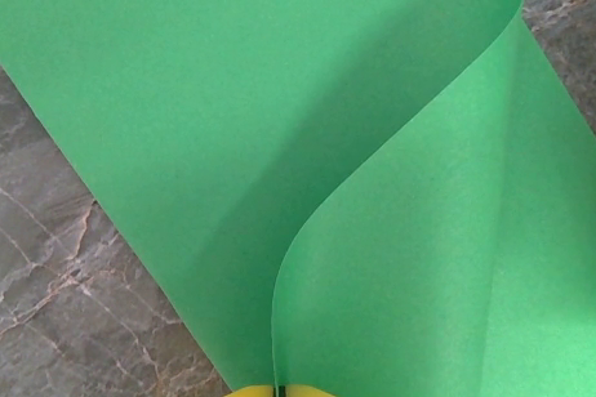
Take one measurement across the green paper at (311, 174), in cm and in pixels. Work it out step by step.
Physical span ~ 9.3 cm
Edge pixels: (158, 282), (523, 25)
Span in pixels = sqrt((523 - 158)**2 + (282 - 25)**2) = 446 px
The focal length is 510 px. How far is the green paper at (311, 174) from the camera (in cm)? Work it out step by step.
Depth = focal length * physical span / span in pixels = 510 * 9.3 / 446 = 10.6 cm
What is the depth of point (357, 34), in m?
0.10
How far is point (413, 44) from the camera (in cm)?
10.5
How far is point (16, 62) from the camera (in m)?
0.10
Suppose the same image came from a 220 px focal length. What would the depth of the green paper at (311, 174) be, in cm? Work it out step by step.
Depth = focal length * physical span / span in pixels = 220 * 9.3 / 446 = 4.6 cm
